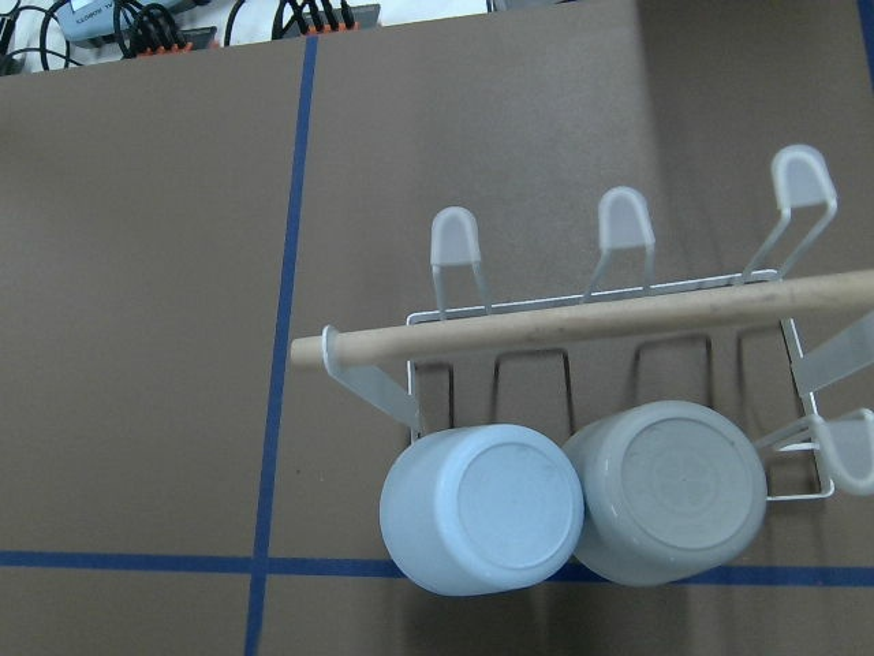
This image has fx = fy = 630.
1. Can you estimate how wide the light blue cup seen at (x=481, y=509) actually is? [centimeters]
It measures about 5.9 cm.
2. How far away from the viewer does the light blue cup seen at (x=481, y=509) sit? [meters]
0.222 m or so.
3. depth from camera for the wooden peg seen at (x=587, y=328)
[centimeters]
Roughly 21.9 cm from the viewpoint.
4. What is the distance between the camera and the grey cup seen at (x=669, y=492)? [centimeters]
About 21.3 cm.
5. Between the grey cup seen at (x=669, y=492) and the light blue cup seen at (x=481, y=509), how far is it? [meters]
The distance is about 0.064 m.
